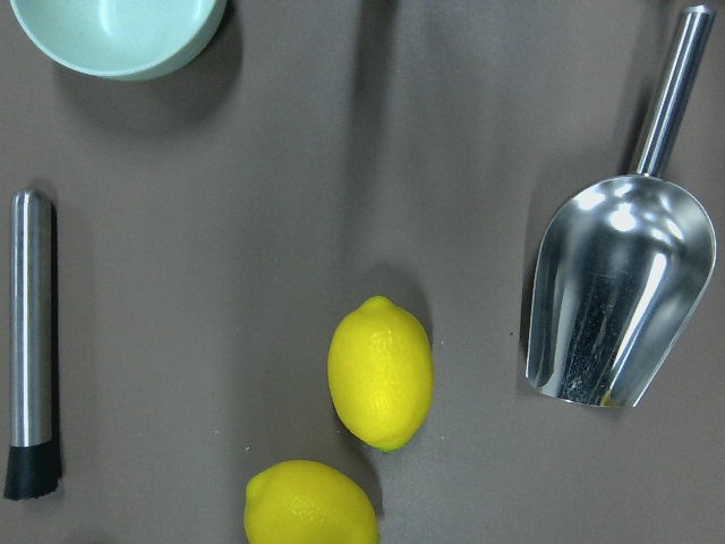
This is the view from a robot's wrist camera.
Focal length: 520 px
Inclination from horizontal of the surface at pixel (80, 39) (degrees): 61°
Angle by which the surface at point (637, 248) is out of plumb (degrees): 73°
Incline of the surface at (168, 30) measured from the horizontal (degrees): 3°
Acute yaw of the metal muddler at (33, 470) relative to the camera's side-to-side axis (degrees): 89°
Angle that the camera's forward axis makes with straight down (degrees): 5°
